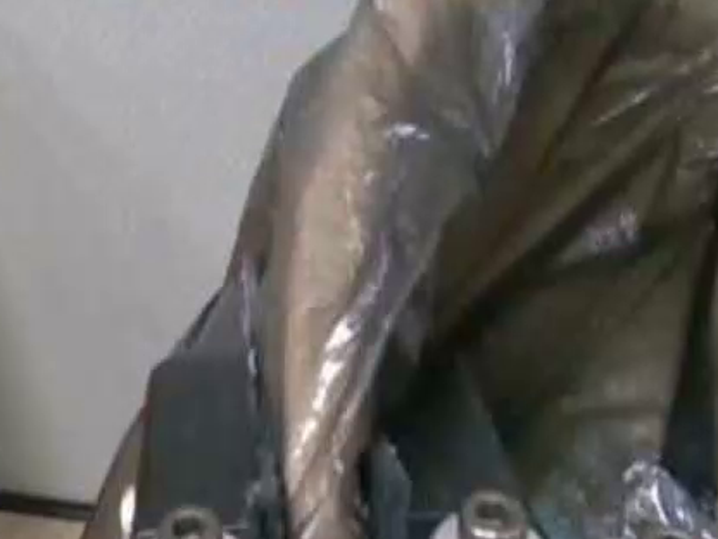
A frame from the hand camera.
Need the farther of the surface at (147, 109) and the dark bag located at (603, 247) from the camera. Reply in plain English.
The surface at (147, 109) is further away.
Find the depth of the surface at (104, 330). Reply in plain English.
Estimated at 0.583 meters.
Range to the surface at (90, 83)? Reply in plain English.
I'd say 0.486 meters.
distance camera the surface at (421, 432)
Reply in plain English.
Depth: 0.121 meters.
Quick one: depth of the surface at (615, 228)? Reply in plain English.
I'd estimate 0.169 meters.
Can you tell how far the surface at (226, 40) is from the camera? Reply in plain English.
Close to 0.471 meters.
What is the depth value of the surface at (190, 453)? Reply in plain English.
I'd estimate 0.112 meters.
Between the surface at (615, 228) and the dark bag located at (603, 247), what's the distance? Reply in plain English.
Best guess: 0.003 meters.
